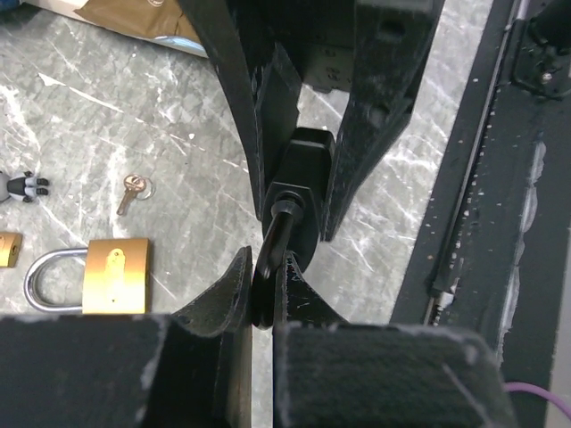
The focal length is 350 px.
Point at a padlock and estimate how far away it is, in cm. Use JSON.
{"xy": [116, 276], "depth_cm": 29.2}
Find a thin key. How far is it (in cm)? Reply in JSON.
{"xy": [136, 185], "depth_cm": 33.7}
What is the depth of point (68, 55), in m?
0.374
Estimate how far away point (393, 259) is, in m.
0.345
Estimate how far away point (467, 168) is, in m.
0.393
